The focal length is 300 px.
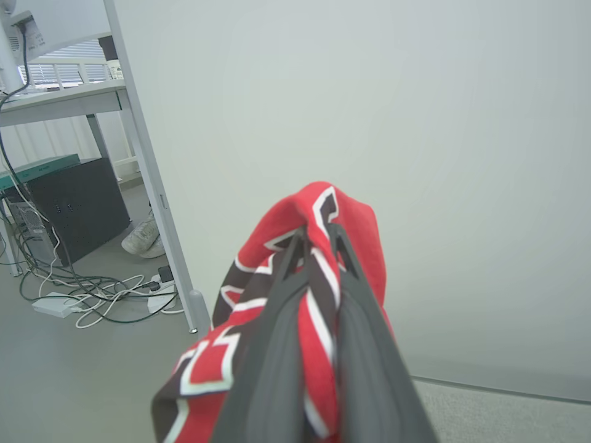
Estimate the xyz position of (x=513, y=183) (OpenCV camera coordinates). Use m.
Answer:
(0.337, -0.059, 0.428)

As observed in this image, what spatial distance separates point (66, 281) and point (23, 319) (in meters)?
0.216

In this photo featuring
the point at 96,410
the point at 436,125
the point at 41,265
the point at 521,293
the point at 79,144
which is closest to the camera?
the point at 436,125

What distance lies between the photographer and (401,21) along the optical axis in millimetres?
408

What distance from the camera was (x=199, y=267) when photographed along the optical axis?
2.571 ft

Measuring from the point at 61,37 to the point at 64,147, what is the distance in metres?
1.917

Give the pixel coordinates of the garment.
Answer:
(311, 216)

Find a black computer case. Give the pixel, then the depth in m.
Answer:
[79, 203], 1.611 m

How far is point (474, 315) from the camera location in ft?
1.766

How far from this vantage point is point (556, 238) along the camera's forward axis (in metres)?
0.432

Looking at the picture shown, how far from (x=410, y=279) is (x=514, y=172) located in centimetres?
26.0

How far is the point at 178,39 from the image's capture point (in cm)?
55.4

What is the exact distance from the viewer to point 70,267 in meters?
1.542

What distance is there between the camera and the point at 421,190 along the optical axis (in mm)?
489

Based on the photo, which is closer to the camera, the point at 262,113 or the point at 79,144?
the point at 262,113

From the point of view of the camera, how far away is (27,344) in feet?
3.679

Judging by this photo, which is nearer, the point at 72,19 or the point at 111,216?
the point at 72,19

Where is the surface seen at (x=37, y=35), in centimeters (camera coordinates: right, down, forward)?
(-83.1, -59.9, 98.6)

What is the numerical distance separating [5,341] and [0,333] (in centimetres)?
8.4
